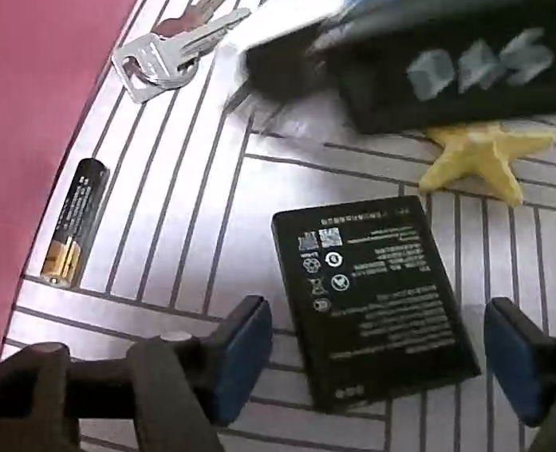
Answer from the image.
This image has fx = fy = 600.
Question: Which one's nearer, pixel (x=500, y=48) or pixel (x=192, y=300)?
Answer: pixel (x=500, y=48)

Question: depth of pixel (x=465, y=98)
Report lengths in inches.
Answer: 3.0 inches

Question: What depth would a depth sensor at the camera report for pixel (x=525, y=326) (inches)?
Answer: 4.7 inches

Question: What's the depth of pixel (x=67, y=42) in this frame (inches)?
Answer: 7.0 inches

